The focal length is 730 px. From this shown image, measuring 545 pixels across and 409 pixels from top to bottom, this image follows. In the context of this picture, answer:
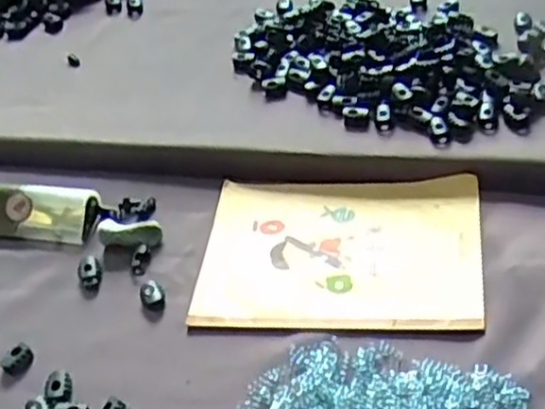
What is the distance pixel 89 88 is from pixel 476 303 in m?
0.440

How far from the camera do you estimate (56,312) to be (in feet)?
1.836

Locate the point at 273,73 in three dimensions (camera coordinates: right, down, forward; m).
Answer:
(0.002, -0.120, 0.689)

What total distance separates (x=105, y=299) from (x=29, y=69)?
322 mm

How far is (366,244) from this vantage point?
0.555 m

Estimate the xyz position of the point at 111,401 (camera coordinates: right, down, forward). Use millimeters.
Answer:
(-104, 129, 484)

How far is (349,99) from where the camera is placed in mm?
637

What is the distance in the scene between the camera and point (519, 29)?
67.4 centimetres

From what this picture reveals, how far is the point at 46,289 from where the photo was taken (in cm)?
57.9

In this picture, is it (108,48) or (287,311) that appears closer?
(287,311)

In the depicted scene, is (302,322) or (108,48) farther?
(108,48)

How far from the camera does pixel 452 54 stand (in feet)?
2.104

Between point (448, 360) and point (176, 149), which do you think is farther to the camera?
point (176, 149)

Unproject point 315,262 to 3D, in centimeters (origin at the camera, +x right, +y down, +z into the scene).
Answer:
(3.3, 4.4, 55.3)

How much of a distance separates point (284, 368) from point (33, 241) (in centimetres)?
25.2

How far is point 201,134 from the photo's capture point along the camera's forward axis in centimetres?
65.1

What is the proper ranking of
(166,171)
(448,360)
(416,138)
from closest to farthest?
1. (448,360)
2. (416,138)
3. (166,171)

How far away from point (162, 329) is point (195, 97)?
0.251m

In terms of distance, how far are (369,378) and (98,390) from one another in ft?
0.593

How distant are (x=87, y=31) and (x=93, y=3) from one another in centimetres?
5.3

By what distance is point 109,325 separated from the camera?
1.778ft

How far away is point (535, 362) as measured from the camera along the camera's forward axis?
17.66 inches

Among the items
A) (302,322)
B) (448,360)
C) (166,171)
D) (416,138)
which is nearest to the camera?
(448,360)
